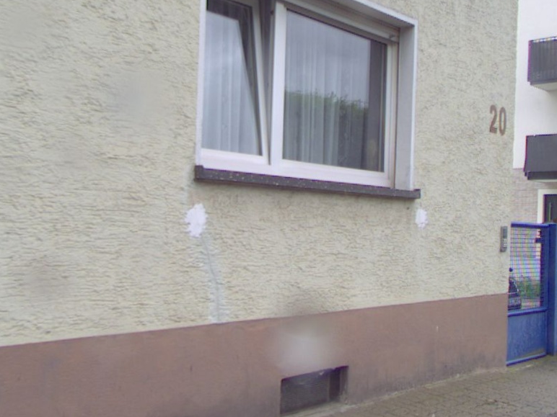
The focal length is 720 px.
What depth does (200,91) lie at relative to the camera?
4.35m

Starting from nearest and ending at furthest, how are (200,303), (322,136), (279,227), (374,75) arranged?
(200,303) → (279,227) → (322,136) → (374,75)

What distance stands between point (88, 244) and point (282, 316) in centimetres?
164

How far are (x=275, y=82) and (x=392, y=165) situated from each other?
165 centimetres

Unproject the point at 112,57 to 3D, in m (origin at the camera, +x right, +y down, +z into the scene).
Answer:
(-0.90, -0.79, 3.84)

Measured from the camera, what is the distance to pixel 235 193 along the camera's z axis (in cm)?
454

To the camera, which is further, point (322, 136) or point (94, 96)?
point (322, 136)

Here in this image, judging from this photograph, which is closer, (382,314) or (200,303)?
(200,303)

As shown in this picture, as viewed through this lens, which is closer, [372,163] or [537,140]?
[372,163]

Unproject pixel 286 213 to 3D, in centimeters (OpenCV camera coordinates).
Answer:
(5, 4, 492)

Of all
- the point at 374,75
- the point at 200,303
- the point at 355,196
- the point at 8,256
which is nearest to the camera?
the point at 8,256

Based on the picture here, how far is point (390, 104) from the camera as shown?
6.27m

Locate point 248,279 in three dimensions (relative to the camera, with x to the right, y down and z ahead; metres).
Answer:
(-0.20, 0.44, 4.63)

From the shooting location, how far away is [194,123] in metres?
4.70

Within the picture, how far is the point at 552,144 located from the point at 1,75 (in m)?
21.4

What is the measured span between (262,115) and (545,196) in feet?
68.2

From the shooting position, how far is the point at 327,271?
5.26m

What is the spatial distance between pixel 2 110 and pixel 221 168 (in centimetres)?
158

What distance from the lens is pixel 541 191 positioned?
949 inches

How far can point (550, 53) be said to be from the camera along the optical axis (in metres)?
22.8

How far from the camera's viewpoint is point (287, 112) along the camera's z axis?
5.73m

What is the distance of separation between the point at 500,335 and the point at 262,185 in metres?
3.84

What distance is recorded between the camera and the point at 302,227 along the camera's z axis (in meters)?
5.08
